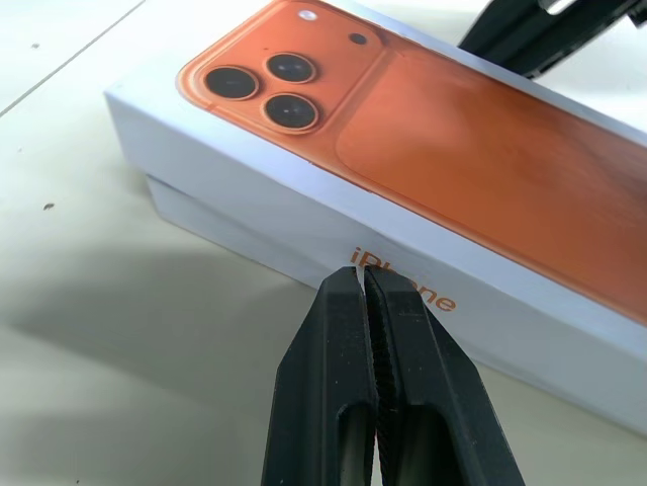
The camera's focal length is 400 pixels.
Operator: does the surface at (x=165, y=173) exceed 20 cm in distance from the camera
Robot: No.
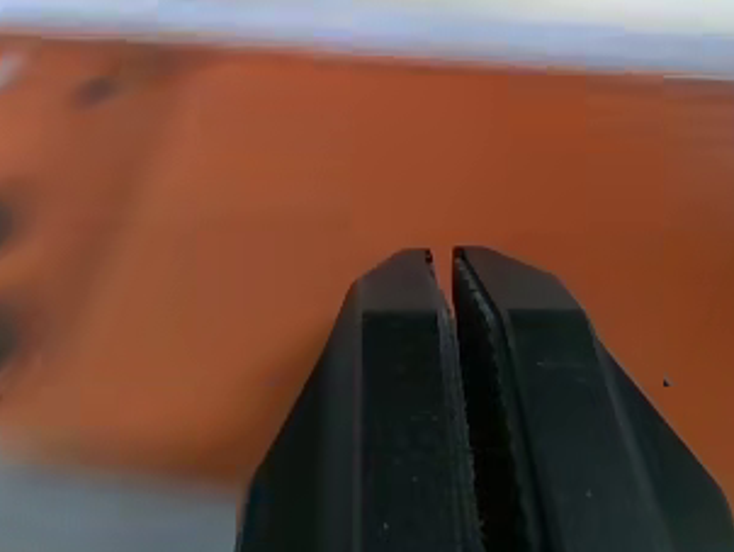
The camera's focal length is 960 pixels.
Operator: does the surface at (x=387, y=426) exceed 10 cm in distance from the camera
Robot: No.
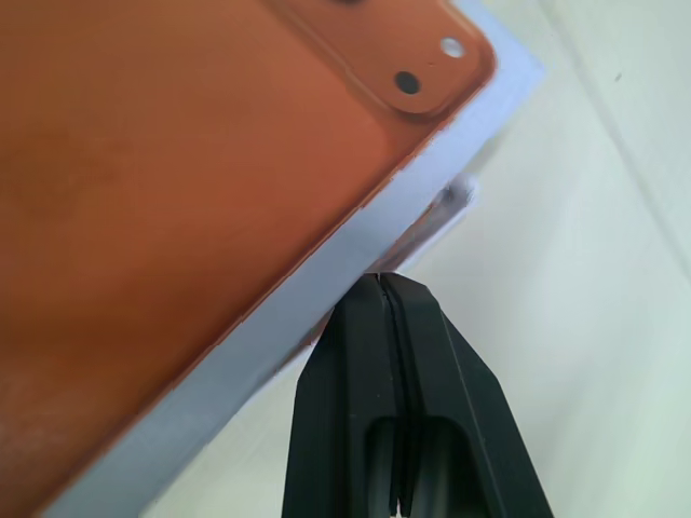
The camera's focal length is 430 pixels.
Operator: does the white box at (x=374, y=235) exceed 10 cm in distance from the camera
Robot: No.
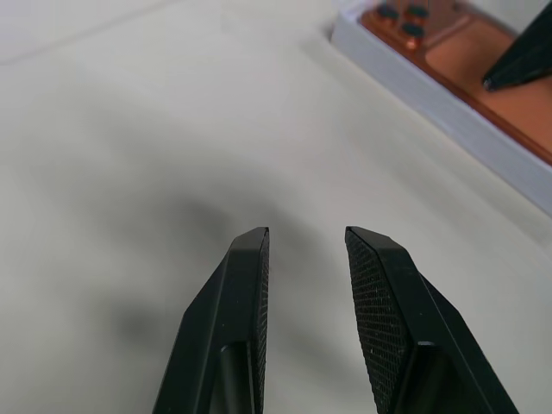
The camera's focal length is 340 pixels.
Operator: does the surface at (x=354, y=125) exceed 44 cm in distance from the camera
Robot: No.
